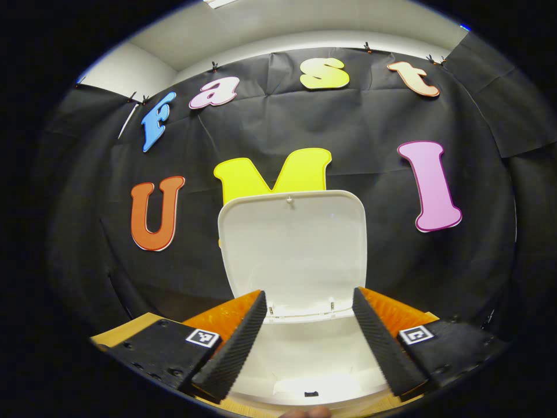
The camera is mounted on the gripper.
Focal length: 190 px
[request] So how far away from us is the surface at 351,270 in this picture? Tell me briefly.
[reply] 201 mm or so.
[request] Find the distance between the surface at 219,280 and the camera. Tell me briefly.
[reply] Looks like 443 mm.
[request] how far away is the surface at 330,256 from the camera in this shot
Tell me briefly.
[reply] Approximately 204 mm.
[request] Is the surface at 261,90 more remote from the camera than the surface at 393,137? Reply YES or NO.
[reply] YES
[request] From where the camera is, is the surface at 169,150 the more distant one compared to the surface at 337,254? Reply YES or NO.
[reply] YES
